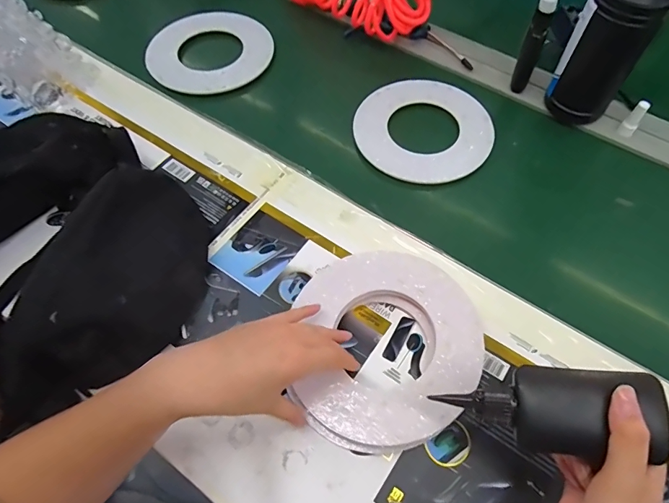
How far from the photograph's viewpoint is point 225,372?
31.6 centimetres

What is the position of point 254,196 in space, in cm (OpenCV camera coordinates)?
(-10.0, -7.0, 54.4)

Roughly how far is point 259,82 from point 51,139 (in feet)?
0.945

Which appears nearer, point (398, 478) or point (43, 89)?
point (398, 478)

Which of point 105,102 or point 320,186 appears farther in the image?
point 105,102

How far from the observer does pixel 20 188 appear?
0.538 metres

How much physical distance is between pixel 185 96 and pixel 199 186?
191mm

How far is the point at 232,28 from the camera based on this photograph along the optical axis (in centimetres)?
70.2

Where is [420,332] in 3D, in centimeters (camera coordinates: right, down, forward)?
(9.4, 8.7, 43.9)

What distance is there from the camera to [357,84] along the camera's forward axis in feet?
2.353

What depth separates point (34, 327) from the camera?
39.7 cm

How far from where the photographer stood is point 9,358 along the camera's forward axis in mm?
393

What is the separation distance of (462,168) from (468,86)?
19.1 centimetres

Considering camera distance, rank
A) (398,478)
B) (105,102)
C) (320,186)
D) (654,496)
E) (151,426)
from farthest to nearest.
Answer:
(105,102) → (320,186) → (398,478) → (151,426) → (654,496)

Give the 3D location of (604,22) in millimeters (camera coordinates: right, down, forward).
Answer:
(323, -273, 482)

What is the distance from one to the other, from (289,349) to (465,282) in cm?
23.0

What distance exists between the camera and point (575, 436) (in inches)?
9.82

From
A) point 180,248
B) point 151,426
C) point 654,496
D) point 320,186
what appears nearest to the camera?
point 654,496

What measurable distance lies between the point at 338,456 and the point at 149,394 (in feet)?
0.585

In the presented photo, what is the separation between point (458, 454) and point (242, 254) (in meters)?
0.321

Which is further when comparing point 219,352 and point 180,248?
point 180,248

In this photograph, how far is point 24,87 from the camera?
2.093 ft

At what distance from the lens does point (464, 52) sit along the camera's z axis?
669 millimetres
